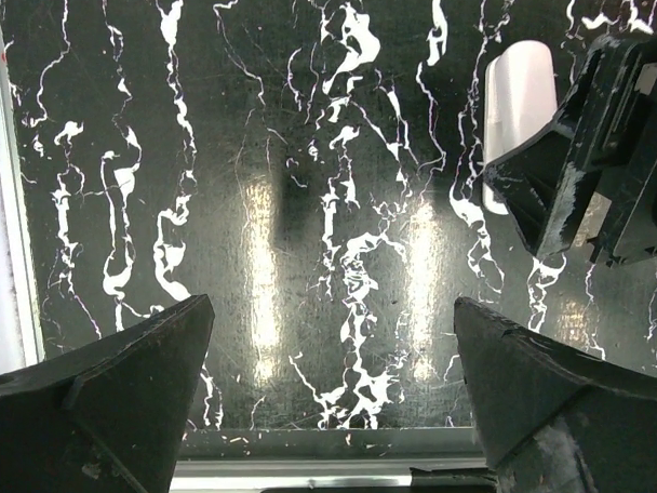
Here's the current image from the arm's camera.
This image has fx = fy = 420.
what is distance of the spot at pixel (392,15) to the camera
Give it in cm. 28.1 centimetres from the camera.
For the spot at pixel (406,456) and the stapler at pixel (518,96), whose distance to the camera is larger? The spot at pixel (406,456) is the more distant one.
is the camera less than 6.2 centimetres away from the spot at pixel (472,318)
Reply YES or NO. NO
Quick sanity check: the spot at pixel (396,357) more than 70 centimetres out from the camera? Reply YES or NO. NO
